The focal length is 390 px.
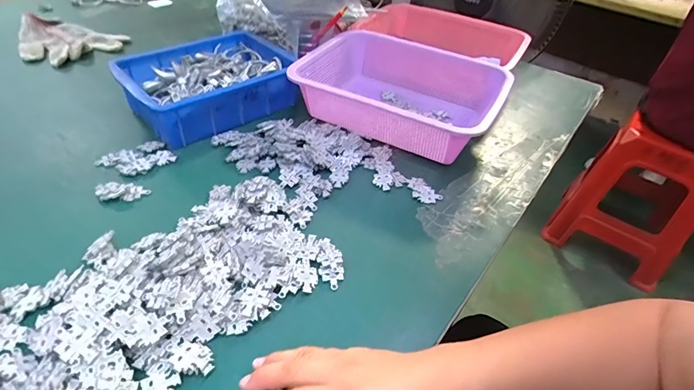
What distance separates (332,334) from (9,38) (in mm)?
863

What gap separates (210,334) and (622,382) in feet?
1.076

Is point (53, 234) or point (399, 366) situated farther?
point (53, 234)

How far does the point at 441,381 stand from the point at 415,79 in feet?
1.915

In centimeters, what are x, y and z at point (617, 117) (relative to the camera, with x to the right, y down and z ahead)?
(160.8, -46.4, 231.7)

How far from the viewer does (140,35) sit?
80.7cm

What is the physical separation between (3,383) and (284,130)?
0.393m

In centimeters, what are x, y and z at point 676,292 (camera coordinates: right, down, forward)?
(113.6, 33.8, 134.3)

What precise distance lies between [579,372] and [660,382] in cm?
6.4

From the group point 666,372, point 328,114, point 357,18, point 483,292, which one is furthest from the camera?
point 483,292

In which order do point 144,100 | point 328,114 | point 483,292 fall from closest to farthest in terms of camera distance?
point 144,100 < point 328,114 < point 483,292

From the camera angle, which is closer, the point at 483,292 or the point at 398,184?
the point at 398,184

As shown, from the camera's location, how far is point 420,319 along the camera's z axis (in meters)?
0.381

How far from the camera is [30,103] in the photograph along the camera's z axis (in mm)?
610

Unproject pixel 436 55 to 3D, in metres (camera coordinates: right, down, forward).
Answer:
(0.150, -0.236, 0.657)

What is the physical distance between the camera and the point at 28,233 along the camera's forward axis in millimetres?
418

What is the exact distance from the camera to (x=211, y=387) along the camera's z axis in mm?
312

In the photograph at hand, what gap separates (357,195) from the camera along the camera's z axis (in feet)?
1.659

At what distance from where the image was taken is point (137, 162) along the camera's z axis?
0.507 meters

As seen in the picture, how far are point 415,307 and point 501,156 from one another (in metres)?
0.308

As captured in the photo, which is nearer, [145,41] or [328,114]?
[328,114]

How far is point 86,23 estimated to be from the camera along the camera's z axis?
0.861 meters

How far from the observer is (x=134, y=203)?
46.1 cm
